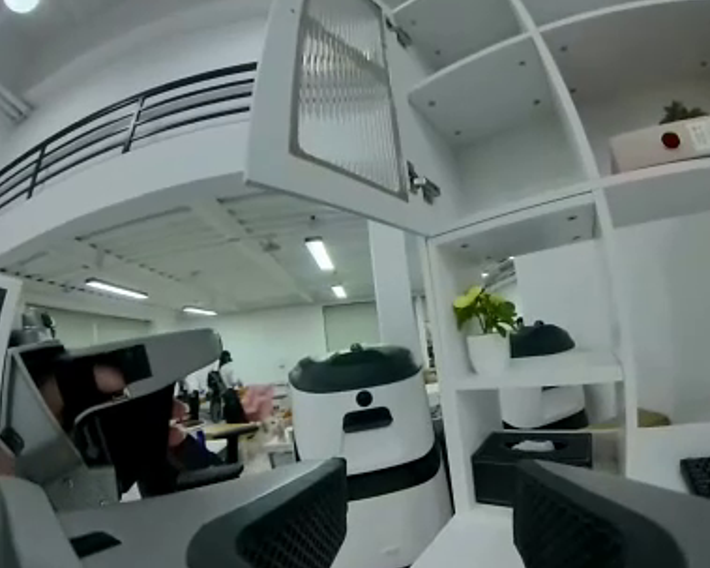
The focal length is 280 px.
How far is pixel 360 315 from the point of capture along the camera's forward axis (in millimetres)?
5428

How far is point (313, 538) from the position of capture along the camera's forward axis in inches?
2.53

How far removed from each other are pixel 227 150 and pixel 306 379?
189.6cm

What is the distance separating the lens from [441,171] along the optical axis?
1.908 ft

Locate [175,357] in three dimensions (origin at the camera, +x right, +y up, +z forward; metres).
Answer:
(-0.114, -0.042, 0.168)

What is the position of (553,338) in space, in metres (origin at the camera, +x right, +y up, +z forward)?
(0.797, -0.208, 0.951)

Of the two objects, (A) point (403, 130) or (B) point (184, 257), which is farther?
(B) point (184, 257)

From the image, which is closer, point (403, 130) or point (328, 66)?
point (328, 66)

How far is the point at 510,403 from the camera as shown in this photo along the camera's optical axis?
3.011ft

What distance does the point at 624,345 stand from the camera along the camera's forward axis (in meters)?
0.24

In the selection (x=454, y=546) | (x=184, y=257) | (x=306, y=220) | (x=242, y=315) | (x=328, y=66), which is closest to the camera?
(x=454, y=546)

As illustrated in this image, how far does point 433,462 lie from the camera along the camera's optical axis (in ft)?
2.87

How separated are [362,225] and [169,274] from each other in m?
3.43

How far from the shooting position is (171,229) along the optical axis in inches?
125.14

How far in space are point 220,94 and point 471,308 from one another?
9.998ft

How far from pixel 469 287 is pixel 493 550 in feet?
1.50

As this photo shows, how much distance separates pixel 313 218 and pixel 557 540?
3.42 metres

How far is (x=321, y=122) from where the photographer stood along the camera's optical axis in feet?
1.19

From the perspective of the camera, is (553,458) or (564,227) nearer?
(553,458)

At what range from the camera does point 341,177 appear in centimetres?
36.6

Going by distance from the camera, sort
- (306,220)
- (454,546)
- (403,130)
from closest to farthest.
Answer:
(454,546) < (403,130) < (306,220)

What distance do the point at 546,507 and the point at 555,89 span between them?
550 mm

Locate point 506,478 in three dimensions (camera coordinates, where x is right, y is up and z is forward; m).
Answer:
(0.235, -0.318, 0.351)
